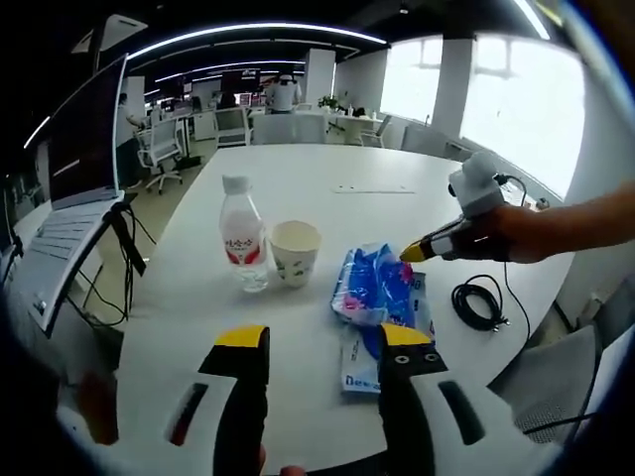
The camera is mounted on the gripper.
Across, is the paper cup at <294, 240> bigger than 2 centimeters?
yes
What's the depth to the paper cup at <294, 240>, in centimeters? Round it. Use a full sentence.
The camera sees the paper cup at <294, 240> at a depth of 31 centimeters.
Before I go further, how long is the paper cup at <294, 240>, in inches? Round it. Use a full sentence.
From one end to the other, the paper cup at <294, 240> is roughly 4 inches.
